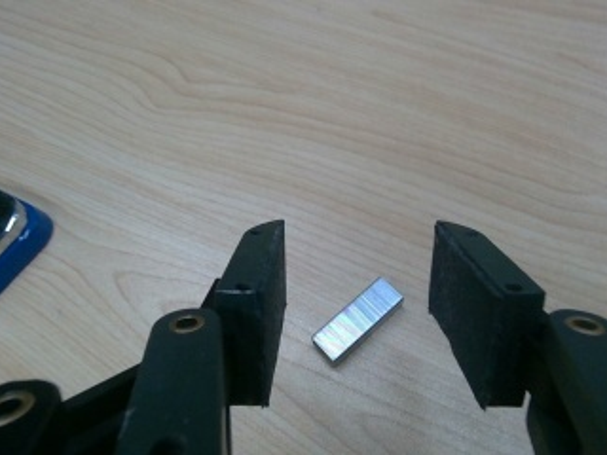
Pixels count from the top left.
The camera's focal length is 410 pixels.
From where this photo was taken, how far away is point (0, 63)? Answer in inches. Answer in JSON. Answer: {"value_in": 11.1}
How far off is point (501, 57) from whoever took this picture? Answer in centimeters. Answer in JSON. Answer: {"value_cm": 22.8}
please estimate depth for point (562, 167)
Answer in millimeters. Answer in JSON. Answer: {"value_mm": 184}
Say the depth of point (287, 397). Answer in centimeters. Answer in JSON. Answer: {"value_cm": 14.6}
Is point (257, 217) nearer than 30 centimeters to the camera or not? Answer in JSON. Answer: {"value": true}
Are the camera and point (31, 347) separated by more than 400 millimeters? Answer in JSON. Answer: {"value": false}
